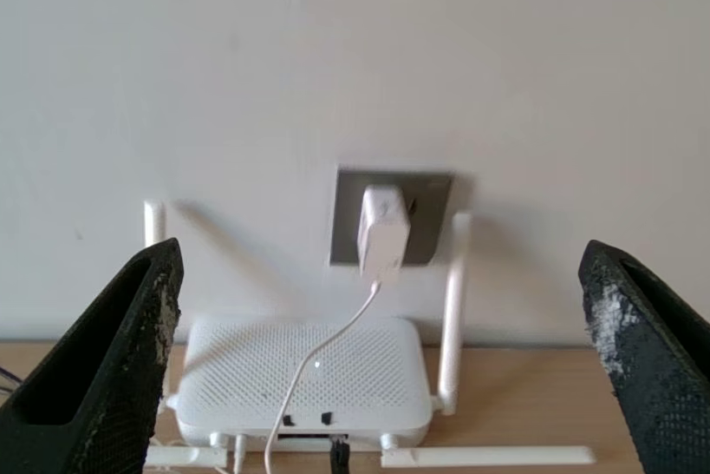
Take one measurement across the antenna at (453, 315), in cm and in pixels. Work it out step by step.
Real size ≈ 16.9 cm
Opposite edges: (445, 414), (462, 211)
Size in pixels = √((462 - 445)² + (414 - 211)²) = 204 px
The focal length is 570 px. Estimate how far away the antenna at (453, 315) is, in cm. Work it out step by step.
Depth = focal length · real size / size in pixels = 570 · 16.9 / 204 = 47.2 cm
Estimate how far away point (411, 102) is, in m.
0.397
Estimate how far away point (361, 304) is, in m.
0.508
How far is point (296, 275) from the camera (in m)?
0.482
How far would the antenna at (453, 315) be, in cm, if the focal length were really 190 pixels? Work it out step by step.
Depth = focal length · real size / size in pixels = 190 · 16.9 / 204 = 15.7 cm
